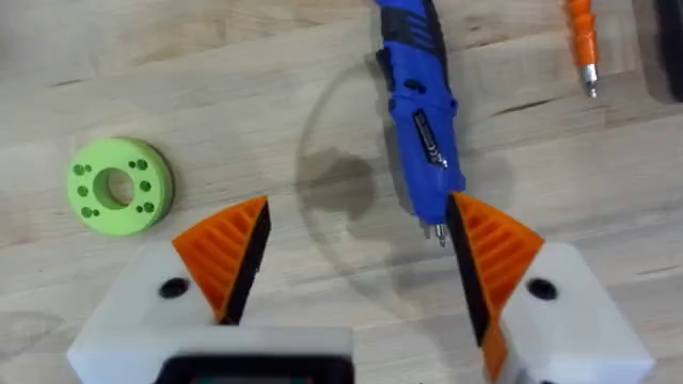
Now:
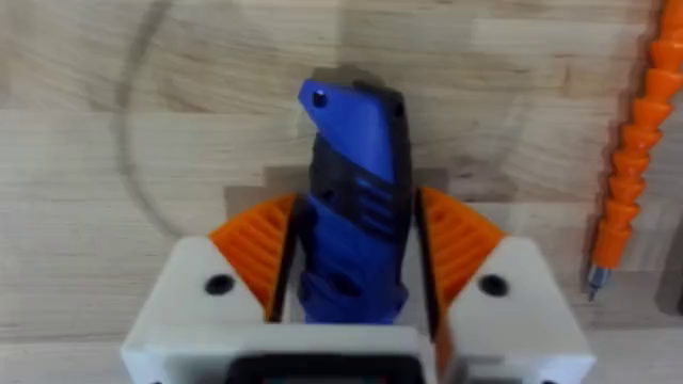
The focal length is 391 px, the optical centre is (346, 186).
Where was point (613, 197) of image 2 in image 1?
[575, 16]
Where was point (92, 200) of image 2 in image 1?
[265, 90]
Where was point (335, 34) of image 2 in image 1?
out of view
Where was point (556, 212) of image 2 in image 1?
[544, 40]
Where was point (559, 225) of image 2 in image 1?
[550, 48]
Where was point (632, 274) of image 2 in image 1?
[620, 75]
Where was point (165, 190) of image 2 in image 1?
[303, 75]
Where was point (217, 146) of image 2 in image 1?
[327, 42]
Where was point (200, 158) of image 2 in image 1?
[319, 51]
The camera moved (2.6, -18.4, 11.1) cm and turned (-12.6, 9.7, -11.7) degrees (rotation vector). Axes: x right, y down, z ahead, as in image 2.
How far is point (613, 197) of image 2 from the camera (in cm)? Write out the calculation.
Match in image 1: (575, 16)
Lens distortion: small
With the camera's turn undone = (575, 16) rotated by (12.6, -9.7, 11.7) degrees = (551, -29)
Shift in y = -29 - 197 = -226 px
Pixels from centre = -29 - 186 = -215 px
Depth = (focal length × move down - pixels from centre × move ahead) / shift = (391 × (-18.4) - (-215) × 11.1) / (-226) = (-7194.4 - (-2386.5)) / (-226) = -4807.9 / (-226) = 21.3 cm
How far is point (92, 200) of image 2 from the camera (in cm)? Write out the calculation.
Match in image 1: (265, 90)
Lens distortion: small
With the camera's turn undone = (265, 90) rotated by (12.6, -9.7, 11.7) degrees = (216, -40)
Shift in y = -40 - 200 = -240 px
Pixels from centre = -40 - 186 = -226 px
Depth = (focal length × move down - pixels from centre × move ahead) / shift = (391 × (-18.4) - (-226) × 11.1) / (-240) = (-7194.4 - (-2508.6)) / (-240) = -4685.8 / (-240) = 19.5 cm
